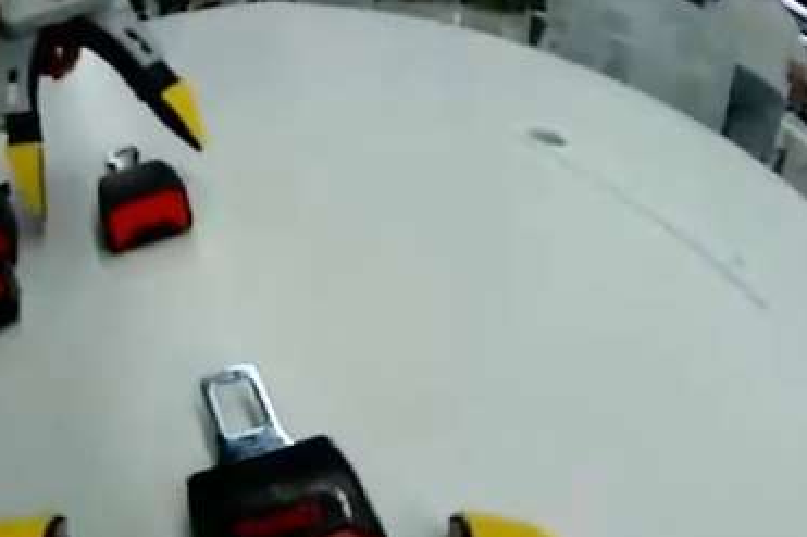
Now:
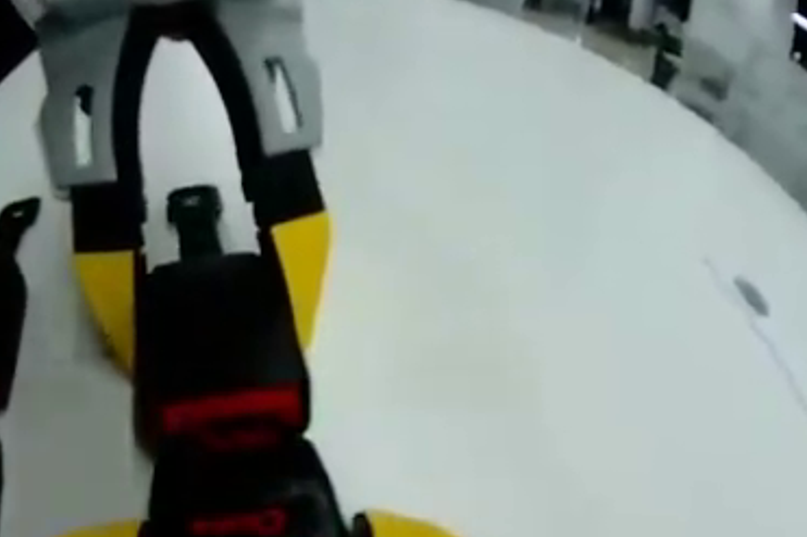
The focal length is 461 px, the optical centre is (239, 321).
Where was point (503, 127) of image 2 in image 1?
[328, 84]
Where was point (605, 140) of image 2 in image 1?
[421, 76]
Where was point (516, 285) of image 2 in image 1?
[321, 155]
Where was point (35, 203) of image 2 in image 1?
[7, 184]
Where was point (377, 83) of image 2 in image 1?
[233, 78]
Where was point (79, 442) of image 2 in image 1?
[65, 264]
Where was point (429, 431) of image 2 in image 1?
[263, 216]
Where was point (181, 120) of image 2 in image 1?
[94, 126]
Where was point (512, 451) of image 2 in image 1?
[318, 216]
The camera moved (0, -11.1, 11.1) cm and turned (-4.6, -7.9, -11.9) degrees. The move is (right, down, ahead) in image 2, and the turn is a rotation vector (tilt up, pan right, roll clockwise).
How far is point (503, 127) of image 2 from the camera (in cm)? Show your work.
Same point in image 1: (328, 84)
Lens distortion: too large to triangulate
Estimated depth ≈ 31.4 cm
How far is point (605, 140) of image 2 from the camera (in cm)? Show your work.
Same point in image 1: (421, 76)
Lens distortion: too large to triangulate
Estimated depth ≈ 31.7 cm
